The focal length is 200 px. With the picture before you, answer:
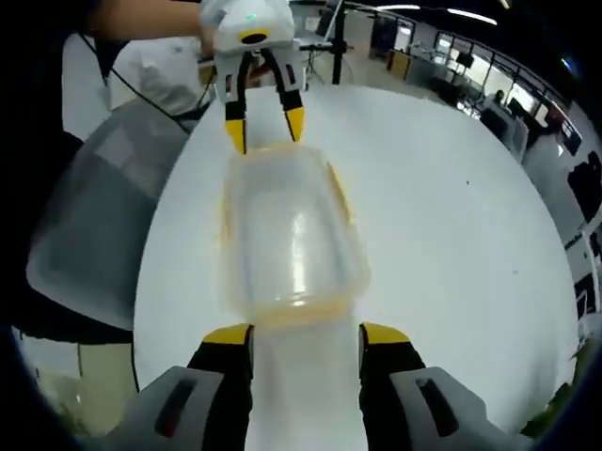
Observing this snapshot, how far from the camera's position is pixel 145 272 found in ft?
0.699

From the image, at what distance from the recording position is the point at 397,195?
277 millimetres

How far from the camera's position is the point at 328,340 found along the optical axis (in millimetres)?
180

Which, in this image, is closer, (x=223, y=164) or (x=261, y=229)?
(x=261, y=229)

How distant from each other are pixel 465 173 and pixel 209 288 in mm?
521

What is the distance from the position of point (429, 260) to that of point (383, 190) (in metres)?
0.125

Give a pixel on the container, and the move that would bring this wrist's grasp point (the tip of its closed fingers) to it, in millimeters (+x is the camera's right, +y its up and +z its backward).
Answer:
(287, 235), offset (-31, 51, -115)

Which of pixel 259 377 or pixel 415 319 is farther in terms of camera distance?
pixel 415 319

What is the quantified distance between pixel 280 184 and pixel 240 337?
0.234 metres

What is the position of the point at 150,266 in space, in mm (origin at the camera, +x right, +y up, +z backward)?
(-217, -49, -217)

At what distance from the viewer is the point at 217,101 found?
487 mm

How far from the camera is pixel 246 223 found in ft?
0.827

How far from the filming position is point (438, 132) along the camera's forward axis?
16.14 inches

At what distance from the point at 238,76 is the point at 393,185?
267mm

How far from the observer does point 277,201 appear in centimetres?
26.9

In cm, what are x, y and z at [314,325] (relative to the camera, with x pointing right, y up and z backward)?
(1.1, -9.6, -18.8)

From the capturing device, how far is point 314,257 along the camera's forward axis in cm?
22.7

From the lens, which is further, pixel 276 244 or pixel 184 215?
pixel 184 215
